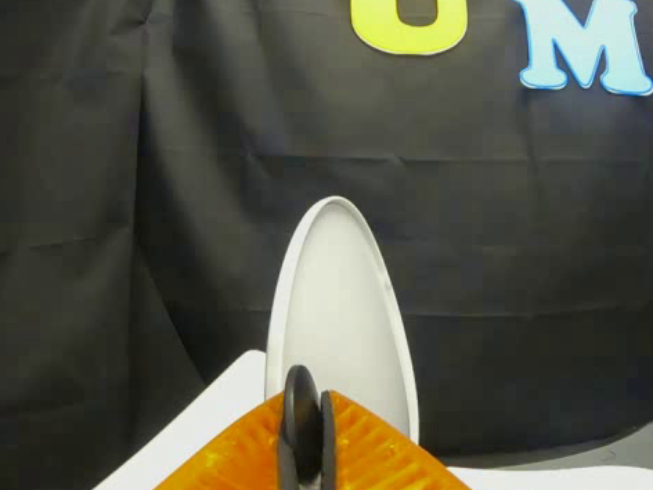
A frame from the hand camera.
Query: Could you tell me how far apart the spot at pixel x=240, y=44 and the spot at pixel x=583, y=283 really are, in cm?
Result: 102.0
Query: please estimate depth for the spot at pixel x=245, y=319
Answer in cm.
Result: 107.9
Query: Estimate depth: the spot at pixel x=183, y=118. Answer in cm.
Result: 95.7
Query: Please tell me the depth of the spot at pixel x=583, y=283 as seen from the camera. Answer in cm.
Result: 93.8
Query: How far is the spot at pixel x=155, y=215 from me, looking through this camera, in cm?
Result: 100.8
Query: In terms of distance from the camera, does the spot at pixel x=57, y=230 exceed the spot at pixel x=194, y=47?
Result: nope
